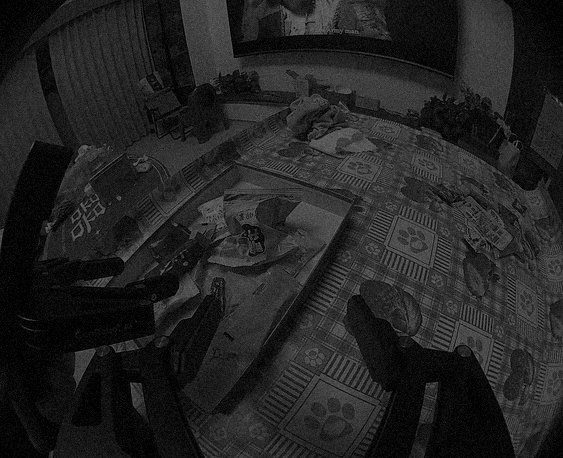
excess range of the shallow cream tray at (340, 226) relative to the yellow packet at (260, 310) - 2.3 inches
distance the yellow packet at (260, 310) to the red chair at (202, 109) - 77.5 inches
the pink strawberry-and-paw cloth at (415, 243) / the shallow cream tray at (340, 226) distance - 4.7 inches
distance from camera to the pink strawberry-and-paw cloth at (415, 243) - 10.1 inches
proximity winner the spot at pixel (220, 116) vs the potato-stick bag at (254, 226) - the potato-stick bag at (254, 226)
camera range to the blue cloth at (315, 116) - 16.4 inches
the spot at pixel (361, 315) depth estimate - 3.7 inches
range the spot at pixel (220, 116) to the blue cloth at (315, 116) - 69.8 inches
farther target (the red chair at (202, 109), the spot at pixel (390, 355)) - the red chair at (202, 109)
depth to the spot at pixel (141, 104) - 78.7 inches
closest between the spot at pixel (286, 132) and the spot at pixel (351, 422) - the spot at pixel (351, 422)
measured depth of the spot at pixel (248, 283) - 9.4 inches
